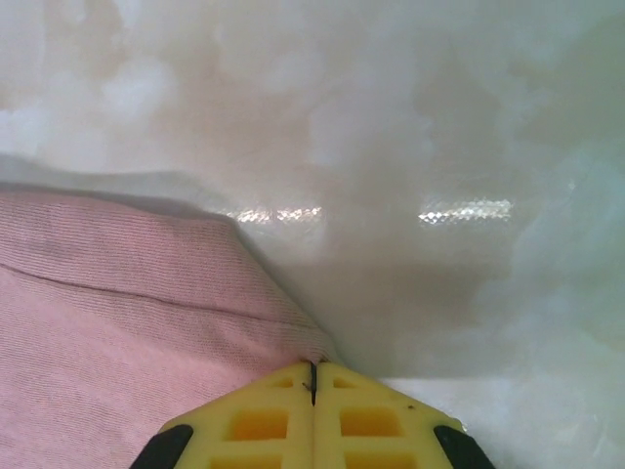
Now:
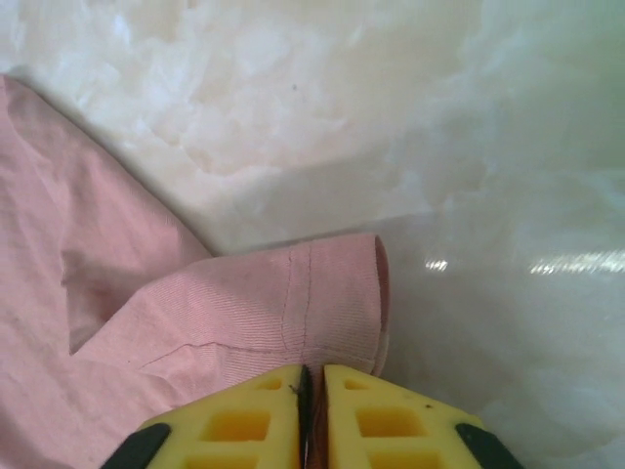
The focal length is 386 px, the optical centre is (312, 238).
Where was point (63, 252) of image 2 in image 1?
out of view
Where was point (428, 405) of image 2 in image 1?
on the gripper
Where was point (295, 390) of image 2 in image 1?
on the gripper
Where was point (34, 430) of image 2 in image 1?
out of view
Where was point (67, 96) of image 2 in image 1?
out of view
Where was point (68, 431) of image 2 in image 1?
out of view
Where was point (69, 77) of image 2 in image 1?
out of view
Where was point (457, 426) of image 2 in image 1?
on the gripper
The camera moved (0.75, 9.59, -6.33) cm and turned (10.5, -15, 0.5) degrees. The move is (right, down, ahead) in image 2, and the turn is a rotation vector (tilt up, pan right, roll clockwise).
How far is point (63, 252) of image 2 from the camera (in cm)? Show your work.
In image 1: out of view, so can't triangulate
Depth by eye ≈ 20.9 cm
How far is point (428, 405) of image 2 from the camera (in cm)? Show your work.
In image 1: it moves with the camera, so can't triangulate
Depth by eye ≈ 6.9 cm
